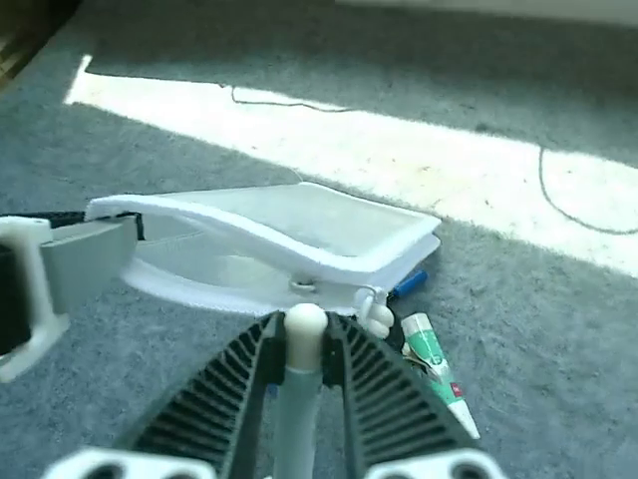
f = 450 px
(1) How far is the spot at (255, 145) from where the picture was taken?
Solution: That's 43.8 centimeters.
(2) Depth reading at the spot at (39, 49)?
Solution: Its depth is about 62.3 centimeters.
(3) What is the depth value of the spot at (217, 87)?
Solution: Looks like 49.1 centimeters.
(4) Please report the distance between the lens and the spot at (394, 54).
Solution: Roughly 45.1 centimeters.
(5) camera to the spot at (478, 299) distance pls
Solution: It's roughly 31.8 centimeters from the lens.
(6) Could you estimate how far the spot at (44, 197) is from the camera?
Solution: That's 47.0 centimeters.
(7) What's the depth of the spot at (589, 362) in this frame?
Solution: I'd say 28.3 centimeters.
(8) The spot at (394, 54) from the spot at (255, 145), distance?
Solution: 16.6 centimeters or so.
